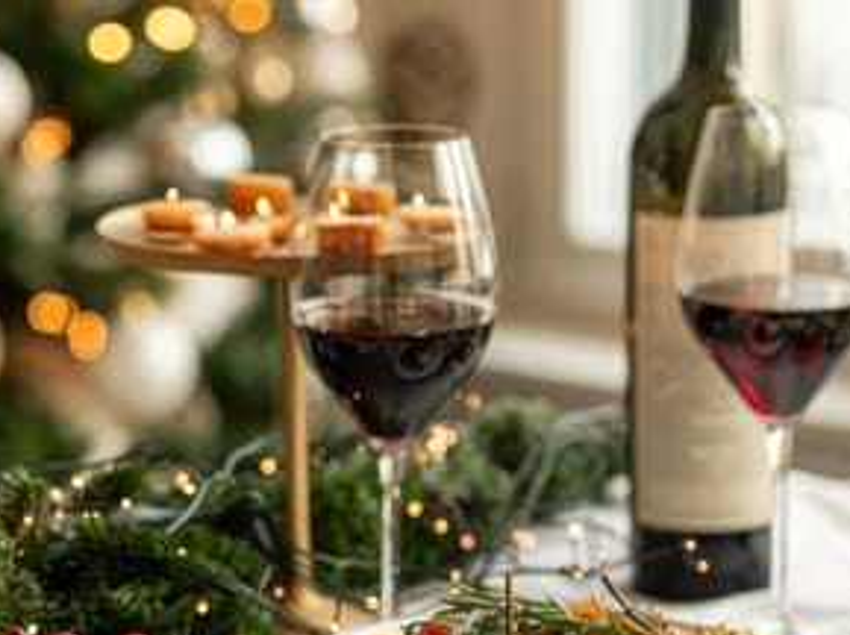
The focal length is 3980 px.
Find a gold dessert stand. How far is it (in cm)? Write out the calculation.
Position in the image: (295, 421)
Opposite edges: (236, 257), (342, 627)
Apparent span = sqrt((342 - 236)^2 + (627 - 257)^2) = 385 px
Actual span: about 19.4 cm
Depth = focal length * actual span / apparent span = 3980 * 19.4 / 385 = 200.6 cm
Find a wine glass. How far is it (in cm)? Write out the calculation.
Position in the image: (780, 268)
Opposite edges: (769, 110), (786, 633)
Apparent span = sqrt((786 - 769)^2 + (633 - 110)^2) = 523 px
Actual span: about 25.3 cm
Depth = focal length * actual span / apparent span = 3980 * 25.3 / 523 = 192.5 cm
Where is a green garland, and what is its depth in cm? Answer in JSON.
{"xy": [242, 542], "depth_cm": 200.4}
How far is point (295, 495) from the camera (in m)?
2.040
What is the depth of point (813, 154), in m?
1.900
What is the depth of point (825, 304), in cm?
192.5
